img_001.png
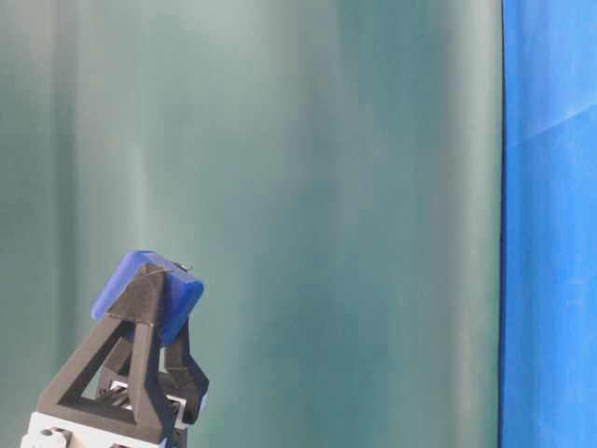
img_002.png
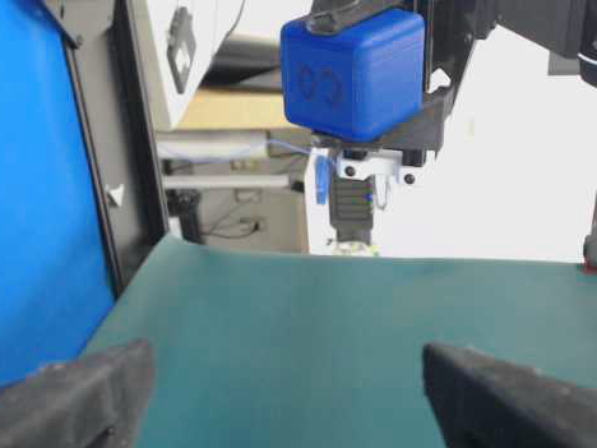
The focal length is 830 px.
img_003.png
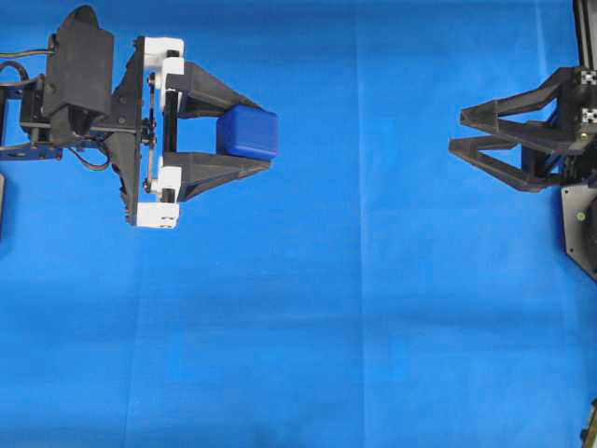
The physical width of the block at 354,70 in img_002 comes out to 56 mm.
